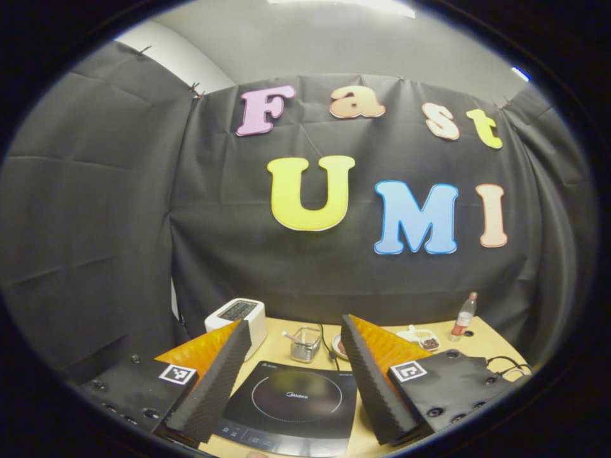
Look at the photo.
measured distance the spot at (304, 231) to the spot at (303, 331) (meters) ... 0.441
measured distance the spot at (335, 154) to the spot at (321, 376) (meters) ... 0.924
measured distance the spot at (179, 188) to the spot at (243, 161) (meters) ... 0.370
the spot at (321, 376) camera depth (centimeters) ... 42.3
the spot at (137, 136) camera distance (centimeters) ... 59.6
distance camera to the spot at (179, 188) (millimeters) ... 871
